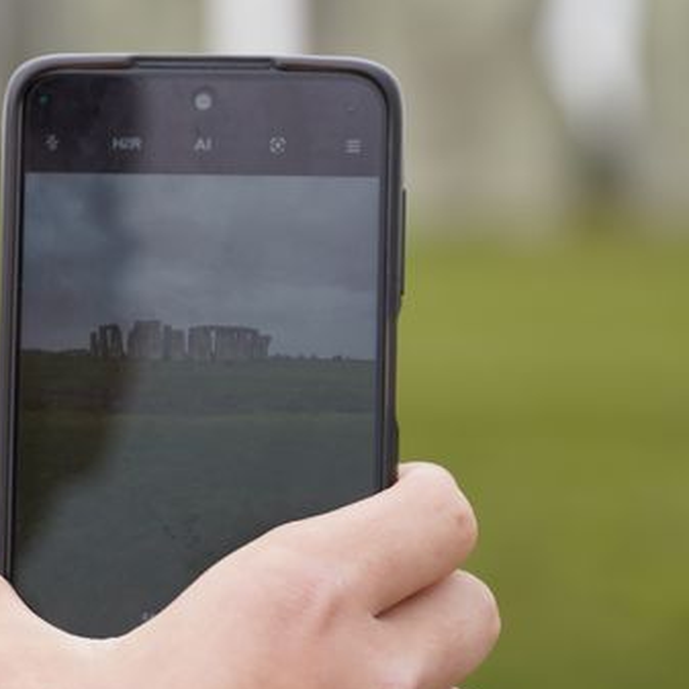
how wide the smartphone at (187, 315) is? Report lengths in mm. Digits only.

79

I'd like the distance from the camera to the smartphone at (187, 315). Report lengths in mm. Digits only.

693

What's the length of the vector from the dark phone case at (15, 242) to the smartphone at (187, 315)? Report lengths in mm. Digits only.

36

